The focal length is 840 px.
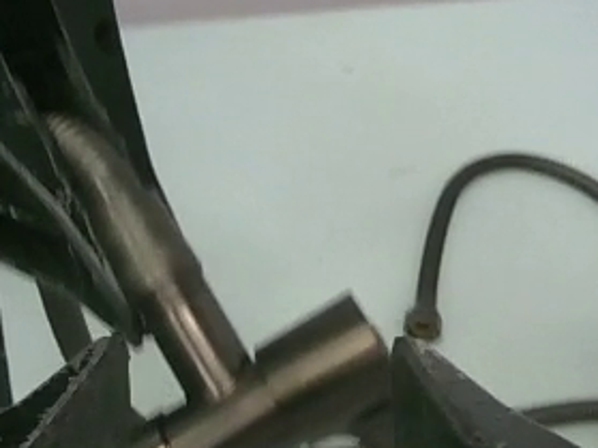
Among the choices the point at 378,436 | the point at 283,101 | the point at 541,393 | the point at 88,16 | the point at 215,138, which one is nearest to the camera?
the point at 378,436

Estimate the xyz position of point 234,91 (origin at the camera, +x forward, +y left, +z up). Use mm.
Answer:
(714, 55, 112)

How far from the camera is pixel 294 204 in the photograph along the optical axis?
24.32 inches

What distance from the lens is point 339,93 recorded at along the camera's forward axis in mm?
729

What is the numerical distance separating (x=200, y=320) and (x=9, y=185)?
0.07 metres

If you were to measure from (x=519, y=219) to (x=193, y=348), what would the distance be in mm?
467

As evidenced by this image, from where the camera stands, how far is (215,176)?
63.0cm

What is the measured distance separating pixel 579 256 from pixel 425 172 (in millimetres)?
132

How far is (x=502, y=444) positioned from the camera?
93mm

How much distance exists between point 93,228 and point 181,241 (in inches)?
0.95

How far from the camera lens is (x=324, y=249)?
58.7 cm

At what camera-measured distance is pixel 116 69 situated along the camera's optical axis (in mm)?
243

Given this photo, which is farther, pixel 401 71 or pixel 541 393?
pixel 401 71

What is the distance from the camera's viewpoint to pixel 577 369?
1.752 ft

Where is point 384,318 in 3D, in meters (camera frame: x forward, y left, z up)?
(0.547, -0.055, -0.061)

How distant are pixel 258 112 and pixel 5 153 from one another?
478 mm

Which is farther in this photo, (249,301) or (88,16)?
(249,301)

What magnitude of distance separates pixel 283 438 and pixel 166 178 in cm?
43.8

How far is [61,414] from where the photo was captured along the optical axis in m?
0.10

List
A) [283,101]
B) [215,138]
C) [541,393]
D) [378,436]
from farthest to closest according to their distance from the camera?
[283,101], [215,138], [541,393], [378,436]

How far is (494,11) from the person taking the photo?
0.87 meters

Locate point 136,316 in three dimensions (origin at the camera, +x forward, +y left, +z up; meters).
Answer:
(0.223, 0.044, -0.025)

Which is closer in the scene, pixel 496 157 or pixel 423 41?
pixel 496 157
